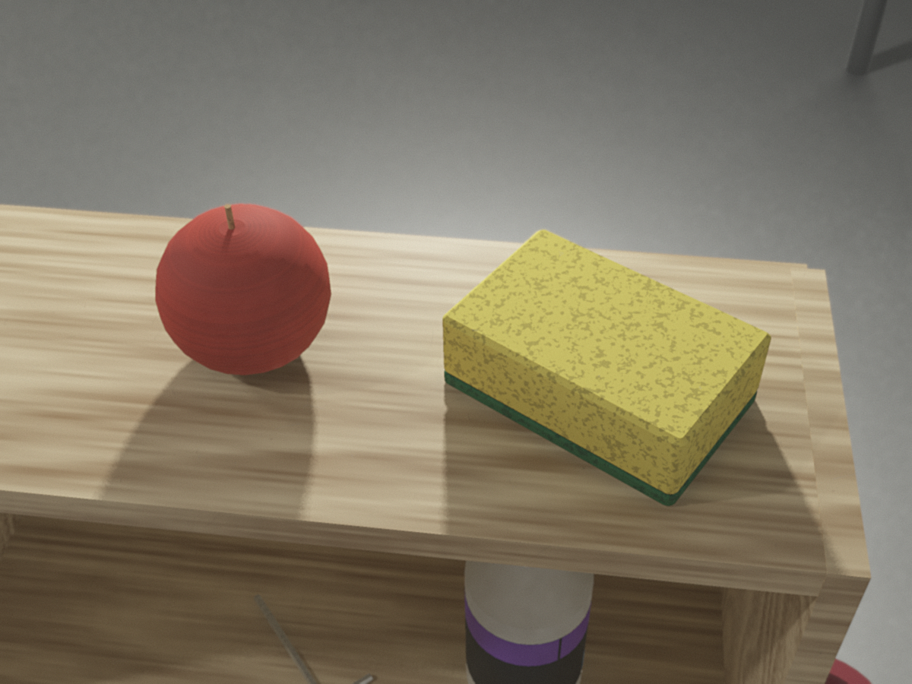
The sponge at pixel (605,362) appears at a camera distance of 40cm.
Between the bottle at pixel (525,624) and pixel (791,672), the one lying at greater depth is the bottle at pixel (525,624).
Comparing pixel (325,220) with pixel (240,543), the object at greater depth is pixel (325,220).
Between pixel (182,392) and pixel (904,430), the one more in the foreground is pixel (182,392).
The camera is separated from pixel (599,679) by 58cm.
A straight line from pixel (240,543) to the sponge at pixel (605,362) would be 32cm long.
